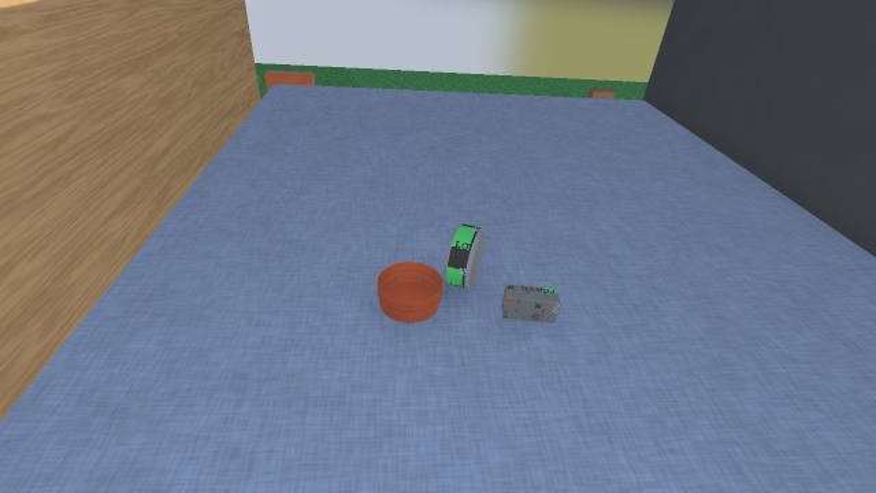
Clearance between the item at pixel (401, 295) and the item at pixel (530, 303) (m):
0.08
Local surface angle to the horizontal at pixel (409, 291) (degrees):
0
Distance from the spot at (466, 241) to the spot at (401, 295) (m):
0.11
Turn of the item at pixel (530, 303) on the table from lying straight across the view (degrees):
4
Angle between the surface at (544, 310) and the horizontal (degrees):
90
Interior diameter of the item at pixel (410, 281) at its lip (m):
0.08
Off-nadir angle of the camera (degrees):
56
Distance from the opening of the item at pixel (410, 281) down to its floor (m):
0.03
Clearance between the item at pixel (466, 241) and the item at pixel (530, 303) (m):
0.05
